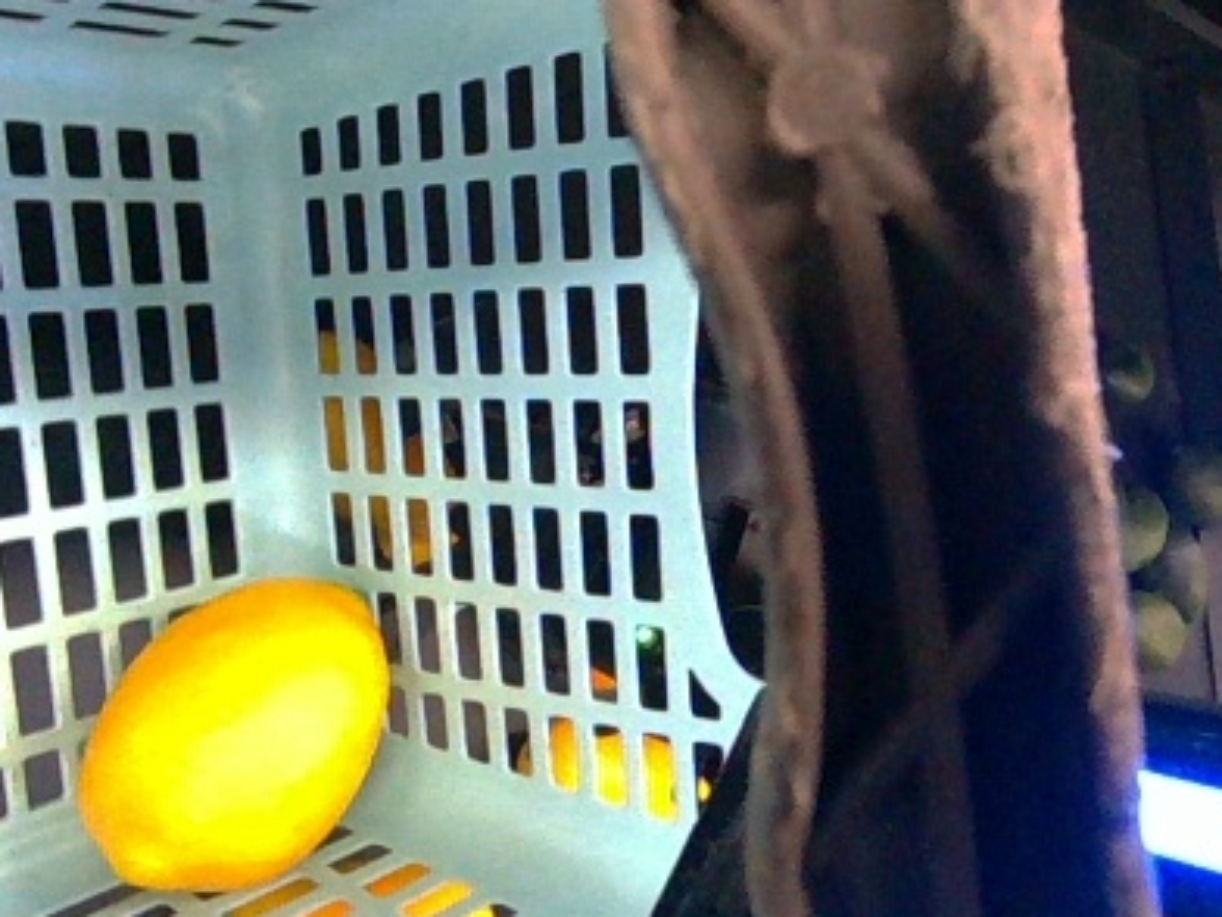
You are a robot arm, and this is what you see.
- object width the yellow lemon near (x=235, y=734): 85 millimetres.
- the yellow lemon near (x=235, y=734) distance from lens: 297 millimetres.
